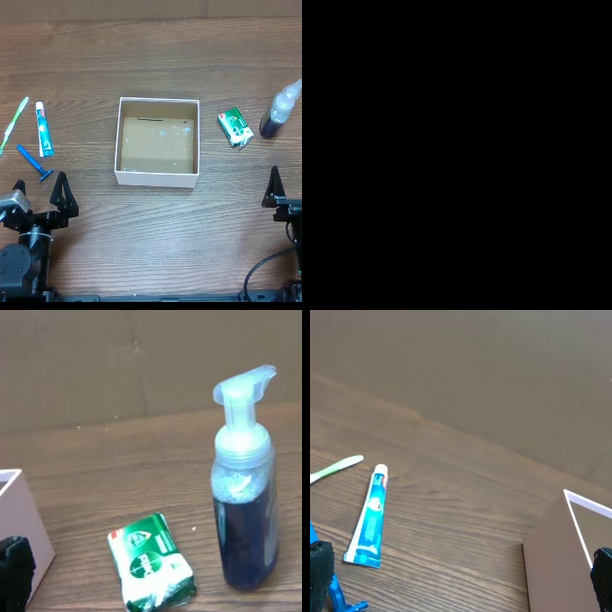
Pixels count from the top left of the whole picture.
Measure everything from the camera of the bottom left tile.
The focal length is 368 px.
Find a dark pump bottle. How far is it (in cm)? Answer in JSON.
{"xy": [245, 493], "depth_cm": 26.3}
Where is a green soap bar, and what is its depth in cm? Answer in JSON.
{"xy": [151, 564], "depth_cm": 30.4}
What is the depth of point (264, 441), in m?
0.271
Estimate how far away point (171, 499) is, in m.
0.424
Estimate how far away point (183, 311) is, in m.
0.563
